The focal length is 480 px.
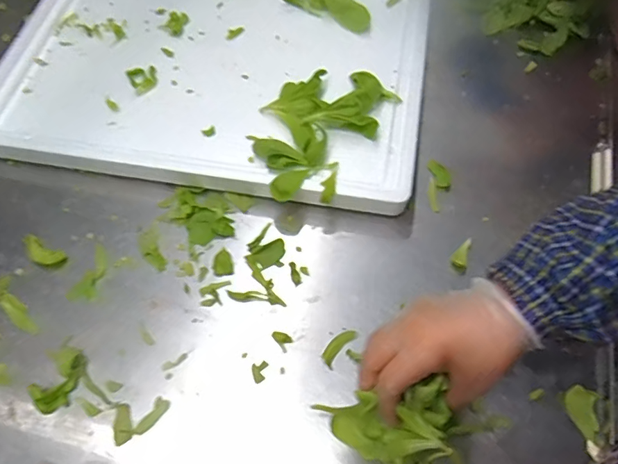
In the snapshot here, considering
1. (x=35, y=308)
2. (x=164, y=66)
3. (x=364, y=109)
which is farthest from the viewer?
(x=164, y=66)

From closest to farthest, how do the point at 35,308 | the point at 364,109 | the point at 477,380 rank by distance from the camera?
1. the point at 477,380
2. the point at 35,308
3. the point at 364,109

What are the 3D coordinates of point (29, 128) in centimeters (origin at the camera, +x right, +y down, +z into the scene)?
(-33.9, -12.5, 58.1)

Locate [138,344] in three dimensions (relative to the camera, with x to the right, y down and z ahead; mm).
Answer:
(-172, 114, 483)

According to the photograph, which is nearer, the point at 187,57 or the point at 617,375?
the point at 617,375

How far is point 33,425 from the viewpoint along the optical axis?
0.447 metres

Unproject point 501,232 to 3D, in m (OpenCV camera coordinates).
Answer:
(0.214, 0.000, 0.531)

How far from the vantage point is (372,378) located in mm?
375

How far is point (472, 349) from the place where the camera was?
34.0cm

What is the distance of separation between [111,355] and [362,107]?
383mm

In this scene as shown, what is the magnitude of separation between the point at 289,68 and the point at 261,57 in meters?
0.045

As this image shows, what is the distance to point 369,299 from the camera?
0.506 meters

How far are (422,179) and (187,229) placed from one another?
11.02 inches

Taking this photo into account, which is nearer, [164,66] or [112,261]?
[112,261]

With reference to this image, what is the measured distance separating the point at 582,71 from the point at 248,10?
0.467 metres

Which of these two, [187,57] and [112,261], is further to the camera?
[187,57]

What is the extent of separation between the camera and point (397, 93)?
0.594 metres

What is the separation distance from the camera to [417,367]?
0.348m

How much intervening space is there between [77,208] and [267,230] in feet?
0.740

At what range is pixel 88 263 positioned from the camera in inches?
20.63

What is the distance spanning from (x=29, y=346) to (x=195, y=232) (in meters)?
0.201

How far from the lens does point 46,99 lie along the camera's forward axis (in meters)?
0.608

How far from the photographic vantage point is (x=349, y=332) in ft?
1.579
